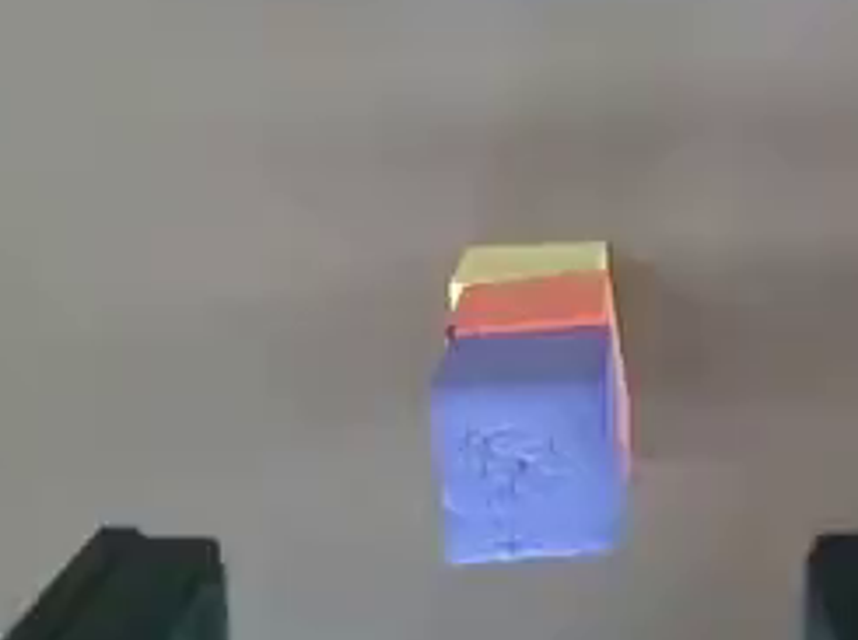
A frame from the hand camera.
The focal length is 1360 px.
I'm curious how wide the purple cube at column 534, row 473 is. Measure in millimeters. 57
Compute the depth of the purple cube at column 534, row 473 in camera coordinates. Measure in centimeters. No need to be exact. 42
